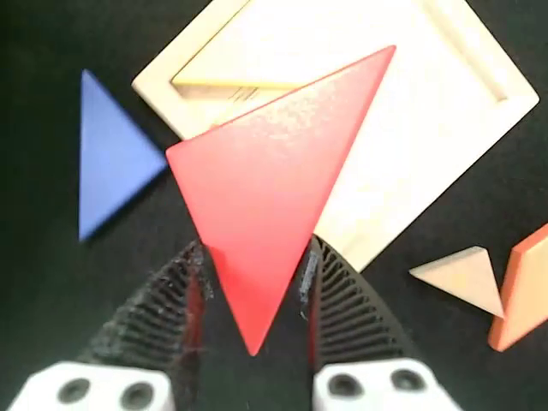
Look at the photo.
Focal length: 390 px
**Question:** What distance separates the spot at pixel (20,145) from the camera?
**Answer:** I'd say 0.161 m.

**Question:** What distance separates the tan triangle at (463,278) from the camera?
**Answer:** I'd say 0.176 m.

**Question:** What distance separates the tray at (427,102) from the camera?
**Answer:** I'd say 0.172 m.

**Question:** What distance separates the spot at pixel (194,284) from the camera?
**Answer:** I'd say 0.105 m.

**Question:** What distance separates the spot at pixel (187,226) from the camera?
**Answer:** I'd say 0.169 m.

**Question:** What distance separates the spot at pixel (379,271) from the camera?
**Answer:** I'd say 0.179 m.

